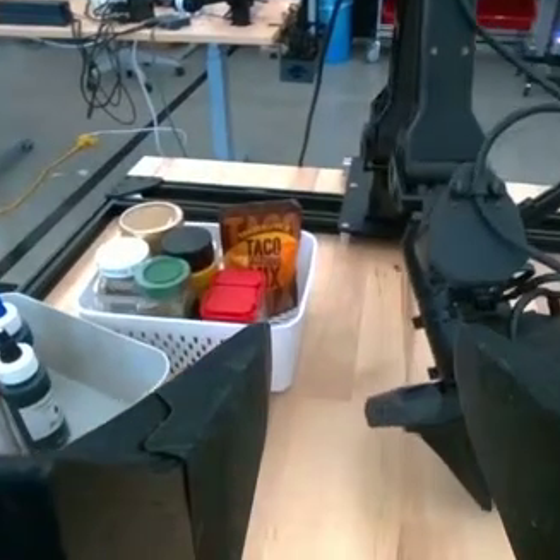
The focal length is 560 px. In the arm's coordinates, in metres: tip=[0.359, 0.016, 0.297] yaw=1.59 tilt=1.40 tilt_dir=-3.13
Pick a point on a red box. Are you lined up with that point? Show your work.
Red box: pixel (233, 293)
Going straight down, the gripper lands: below the picture
Error right in the picture: about -0.076 m
Error up in the picture: about 0.308 m
Picture right, in the arm's axes = (cos(yaw), sin(yaw)) = (cos(1.59), sin(1.59)) = (-0.019, 1.000)
Picture up, in the arm's axes = (-sin(yaw), cos(yaw)) = (-1.000, -0.019)
Move = error right * picture right + error up * picture up = -0.076 * (-0.019, 1.000) + 0.308 * (-1.000, -0.019) = (-0.307, -0.082) m
Target = tip + move = (0.359, 0.016) + (-0.307, -0.082) = (0.052, -0.066) m
Length of the move = sqrt((-0.307)^2 + (-0.082)^2) = 0.318 m
Lined up (within 0.02 m)? 0.318 >= 0.02, so no
